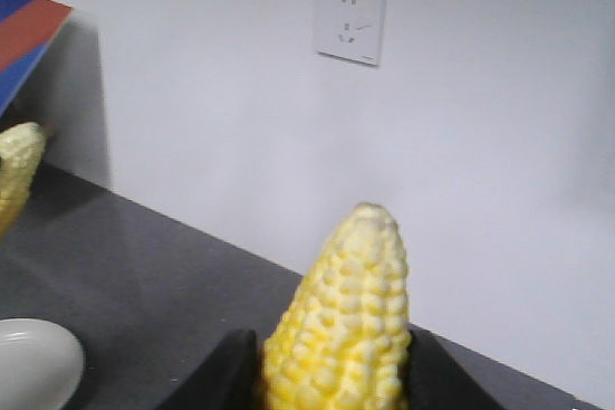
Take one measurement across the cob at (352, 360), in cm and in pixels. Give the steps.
True size ≈ 2.9 cm
Opposite edges: (262, 360), (405, 361)
Size in pixels = sqrt((405 - 262)^2 + (361 - 360)^2) = 143 px
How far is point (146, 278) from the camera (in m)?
0.86
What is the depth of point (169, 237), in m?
0.96
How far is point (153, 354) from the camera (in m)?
0.73
